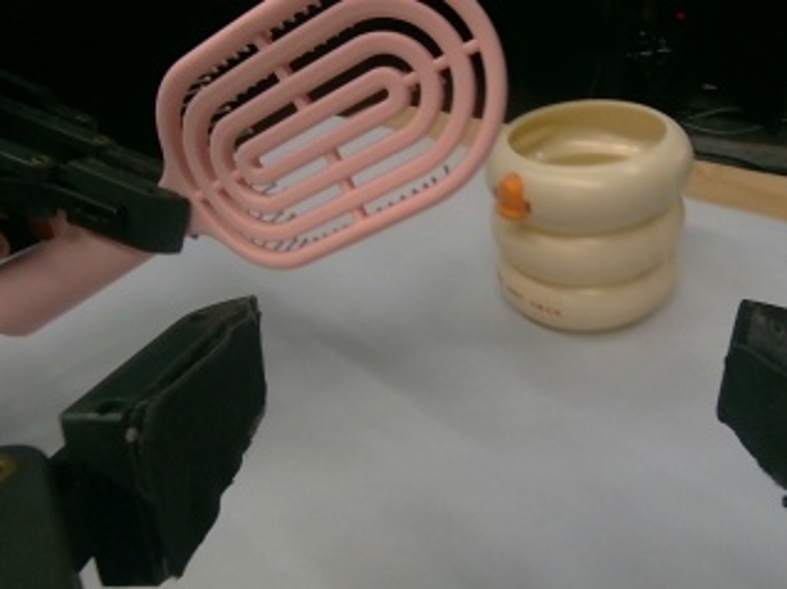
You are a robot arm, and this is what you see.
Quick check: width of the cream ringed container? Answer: 0.092 metres.
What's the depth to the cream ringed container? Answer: 0.244 metres.
